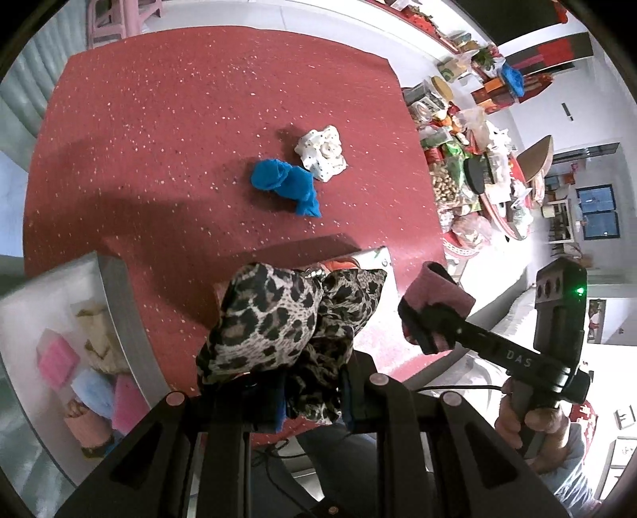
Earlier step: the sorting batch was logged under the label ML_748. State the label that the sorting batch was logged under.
Batch label ML_748
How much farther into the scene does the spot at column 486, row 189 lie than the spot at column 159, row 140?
56.2 cm.
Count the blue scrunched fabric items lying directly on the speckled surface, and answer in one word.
One
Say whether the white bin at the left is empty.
No, the white bin has several colourful soft items in it.
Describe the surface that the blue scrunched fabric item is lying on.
It is lying on a red surface with white speckles.
